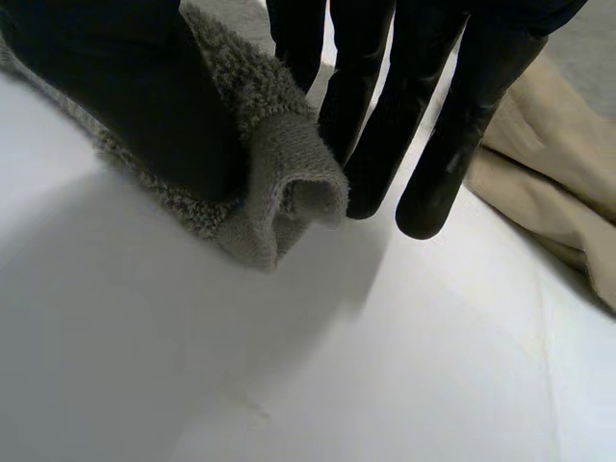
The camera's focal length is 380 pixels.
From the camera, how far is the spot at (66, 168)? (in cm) 11.4
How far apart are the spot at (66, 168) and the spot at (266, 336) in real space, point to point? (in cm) 7.9
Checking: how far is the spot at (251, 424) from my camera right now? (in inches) 4.0
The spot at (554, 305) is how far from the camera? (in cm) 22.7
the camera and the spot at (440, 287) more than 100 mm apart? Yes
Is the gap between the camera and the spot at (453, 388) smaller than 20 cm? Yes
